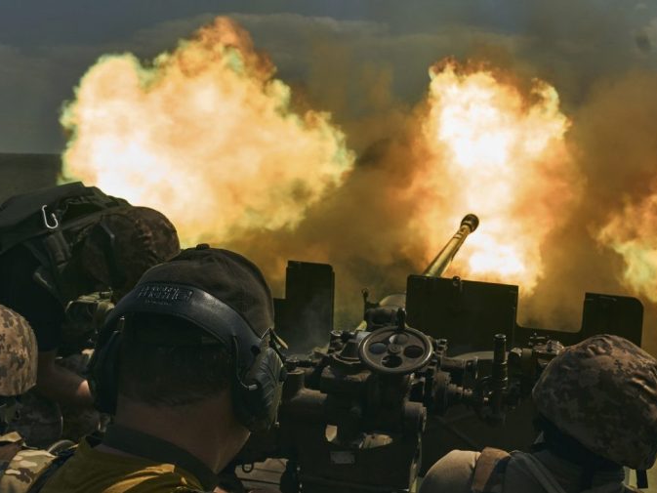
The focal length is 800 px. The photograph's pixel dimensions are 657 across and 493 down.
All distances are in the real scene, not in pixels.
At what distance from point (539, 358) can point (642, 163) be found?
14875 mm

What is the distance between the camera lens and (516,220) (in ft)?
55.4

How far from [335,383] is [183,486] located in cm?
270

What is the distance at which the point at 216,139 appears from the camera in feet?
53.5

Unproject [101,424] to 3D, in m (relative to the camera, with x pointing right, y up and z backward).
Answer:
(-1.61, -1.26, -5.67)

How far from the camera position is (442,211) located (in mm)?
18745

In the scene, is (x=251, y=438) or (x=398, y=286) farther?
(x=398, y=286)

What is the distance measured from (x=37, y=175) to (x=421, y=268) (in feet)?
188

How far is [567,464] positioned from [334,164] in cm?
1862

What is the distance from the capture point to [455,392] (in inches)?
182

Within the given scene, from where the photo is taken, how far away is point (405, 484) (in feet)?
15.9

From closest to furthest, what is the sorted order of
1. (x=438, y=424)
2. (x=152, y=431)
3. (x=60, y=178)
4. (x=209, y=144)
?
(x=152, y=431) → (x=438, y=424) → (x=60, y=178) → (x=209, y=144)

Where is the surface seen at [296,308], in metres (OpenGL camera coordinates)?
(-0.32, -0.61, -7.98)

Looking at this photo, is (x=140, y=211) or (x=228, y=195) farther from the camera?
(x=228, y=195)

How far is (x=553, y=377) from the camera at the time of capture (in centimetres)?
308

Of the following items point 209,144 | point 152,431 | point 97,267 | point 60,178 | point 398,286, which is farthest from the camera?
point 398,286

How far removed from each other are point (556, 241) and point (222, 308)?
1646cm

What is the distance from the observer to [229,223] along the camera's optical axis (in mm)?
18192

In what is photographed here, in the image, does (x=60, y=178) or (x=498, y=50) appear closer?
(x=60, y=178)

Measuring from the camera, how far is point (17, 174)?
7149 centimetres

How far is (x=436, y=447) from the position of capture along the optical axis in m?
6.47

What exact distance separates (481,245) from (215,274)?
13.3m

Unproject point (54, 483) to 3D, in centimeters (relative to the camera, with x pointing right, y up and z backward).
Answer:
(-65, -56, -189)
